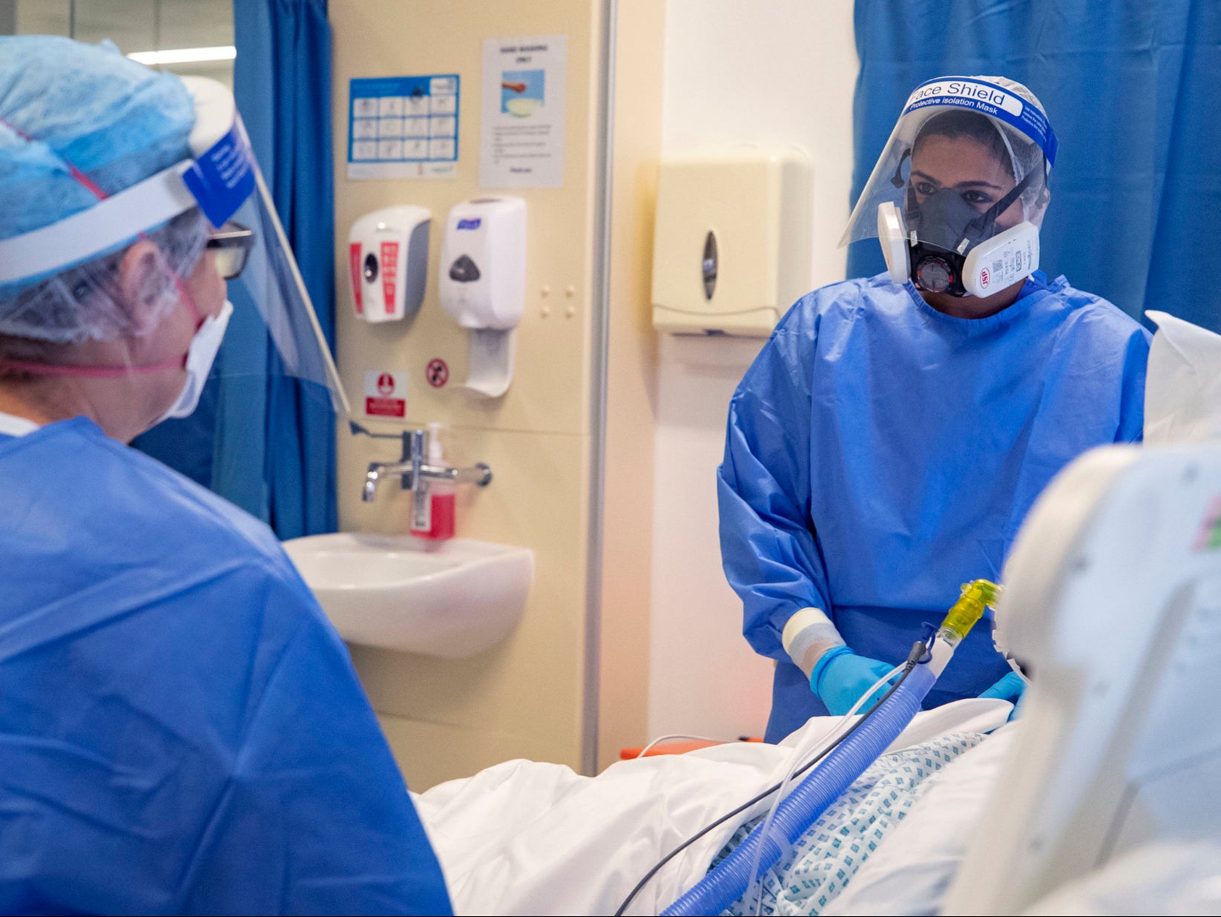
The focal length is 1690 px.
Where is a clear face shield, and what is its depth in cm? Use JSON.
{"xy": [960, 189], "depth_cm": 192.8}
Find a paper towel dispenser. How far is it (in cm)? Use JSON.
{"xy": [731, 238], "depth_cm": 254.8}
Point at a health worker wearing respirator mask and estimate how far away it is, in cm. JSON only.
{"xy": [918, 409], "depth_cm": 196.7}
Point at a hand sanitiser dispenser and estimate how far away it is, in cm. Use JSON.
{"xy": [486, 283], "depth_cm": 251.7}
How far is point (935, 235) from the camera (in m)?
1.93
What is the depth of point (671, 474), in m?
2.76
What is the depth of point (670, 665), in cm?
280.8
